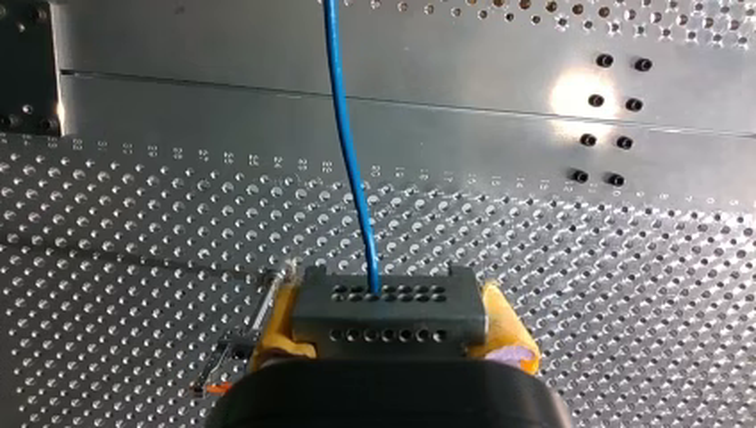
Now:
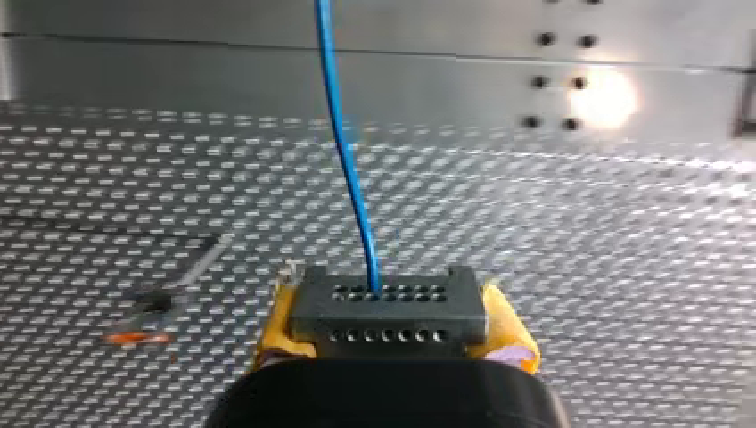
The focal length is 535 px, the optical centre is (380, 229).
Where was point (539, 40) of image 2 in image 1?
[588, 100]
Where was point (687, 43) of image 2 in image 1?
[730, 110]
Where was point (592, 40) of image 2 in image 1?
[644, 103]
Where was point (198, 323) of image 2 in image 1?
hidden
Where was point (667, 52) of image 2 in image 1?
[712, 117]
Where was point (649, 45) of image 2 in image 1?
[696, 110]
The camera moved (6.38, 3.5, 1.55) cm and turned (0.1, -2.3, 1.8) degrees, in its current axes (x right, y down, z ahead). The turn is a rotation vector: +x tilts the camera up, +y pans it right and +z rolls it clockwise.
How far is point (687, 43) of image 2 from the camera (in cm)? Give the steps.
Same point in image 1: (730, 110)
Lens distortion: small
With the camera's turn undone = (730, 110) rotated by (-0.1, 2.3, -1.8) degrees = (757, 96)
Shift in x = 757 - 687 = 70 px
Pixels from centre = 757 - 380 = 377 px
Depth = (focal length * move right - pixels from centre * move ahead) / shift = (535 * 6.38 - 377 * 1.55) / 70 = (3413.3 - 584.35) / 70 = 2828.95 / 70 = 40.4 cm
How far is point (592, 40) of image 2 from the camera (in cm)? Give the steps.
Same point in image 1: (644, 103)
Lens distortion: small
With the camera's turn undone = (644, 103) rotated by (-0.1, 2.3, -1.8) degrees = (667, 93)
Shift in x = 667 - 592 = 75 px
Pixels from centre = 667 - 380 = 287 px
Depth = (focal length * move right - pixels from centre * move ahead) / shift = (535 * 6.38 - 287 * 1.55) / 75 = (3413.3 - 444.85) / 75 = 2968.45 / 75 = 39.6 cm
